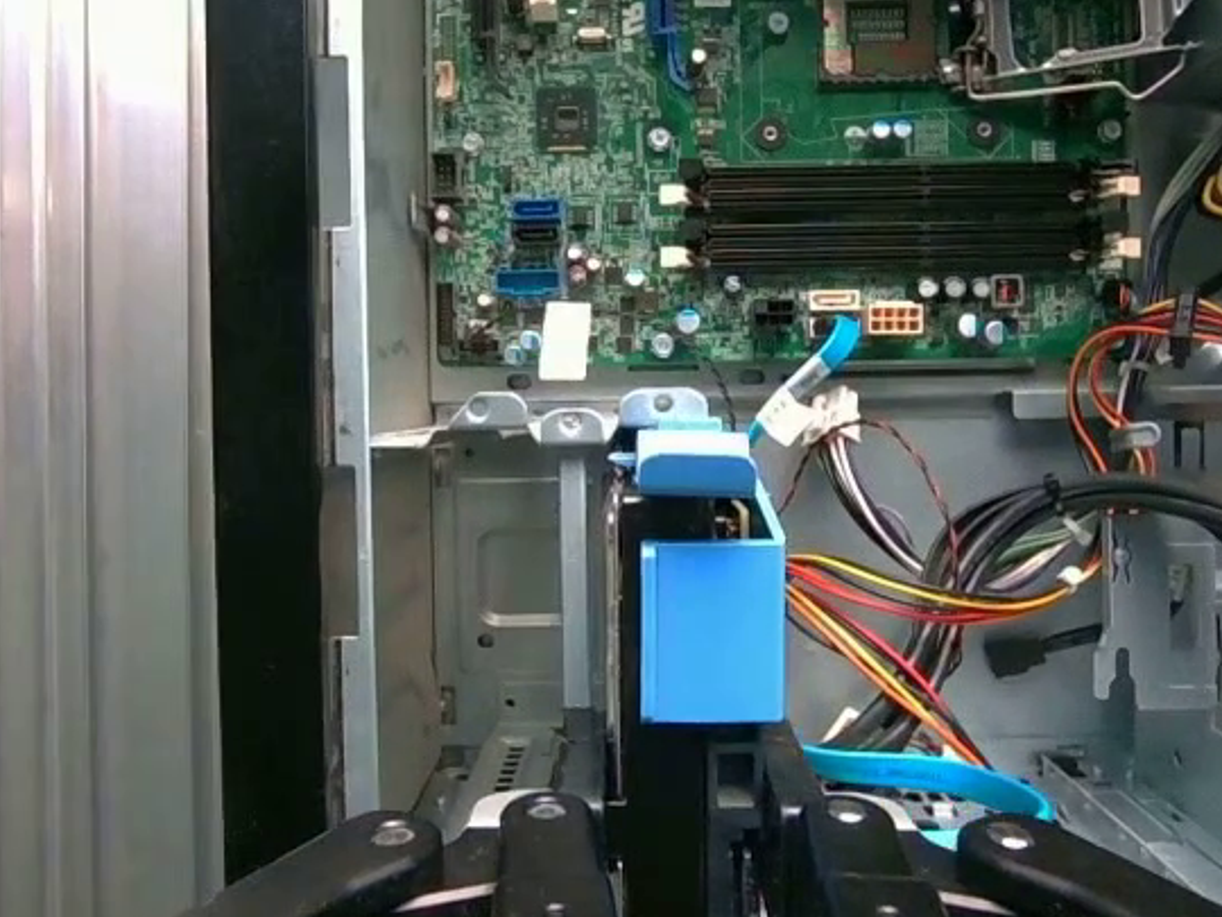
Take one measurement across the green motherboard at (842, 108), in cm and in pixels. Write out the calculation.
Physical size ~ 24.1 cm
Edges: (431, 108), (1123, 108)
Apparent size = 1123 - 431 = 692 px
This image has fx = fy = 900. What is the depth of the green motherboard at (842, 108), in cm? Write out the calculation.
Distance from the camera = focal length * physical size / apparent size = 900 * 24.1 / 692 = 31.3 cm
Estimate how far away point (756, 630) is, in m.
0.123
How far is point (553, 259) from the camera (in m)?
0.312
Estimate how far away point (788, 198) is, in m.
0.307
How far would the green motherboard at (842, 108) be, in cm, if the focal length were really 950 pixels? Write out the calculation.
Distance from the camera = focal length * physical size / apparent size = 950 * 24.1 / 692 = 33.1 cm
